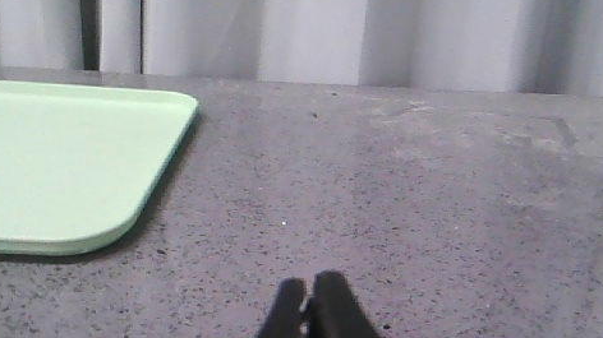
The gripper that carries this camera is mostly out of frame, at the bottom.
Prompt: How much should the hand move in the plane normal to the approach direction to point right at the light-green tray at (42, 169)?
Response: left by 17.8 cm, down by 8.6 cm

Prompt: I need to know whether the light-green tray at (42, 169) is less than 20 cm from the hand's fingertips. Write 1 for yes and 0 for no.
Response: 0

